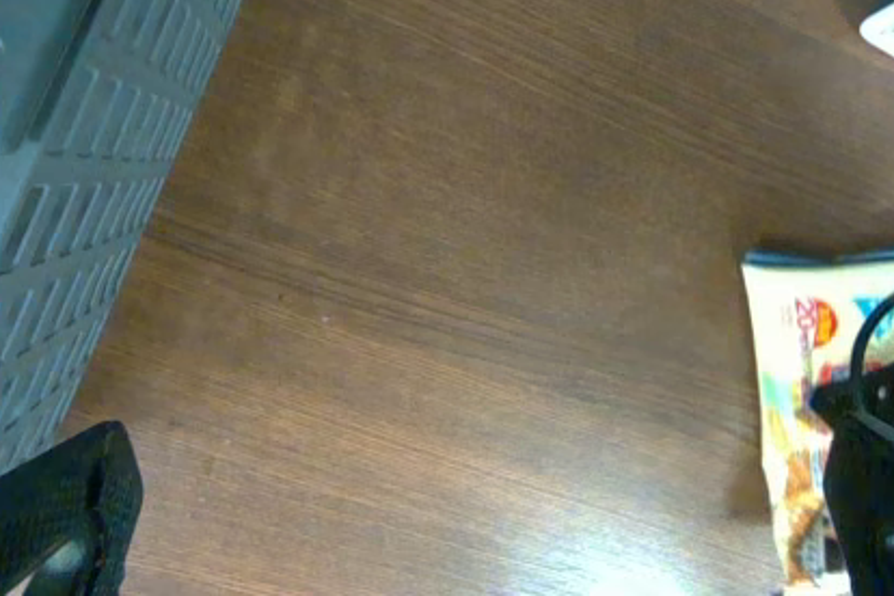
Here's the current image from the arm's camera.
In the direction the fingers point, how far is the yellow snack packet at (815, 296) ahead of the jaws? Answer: 12 in
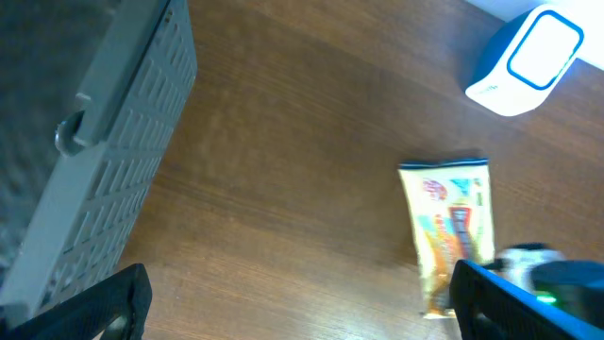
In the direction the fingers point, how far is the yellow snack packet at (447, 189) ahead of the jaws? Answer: 12 in
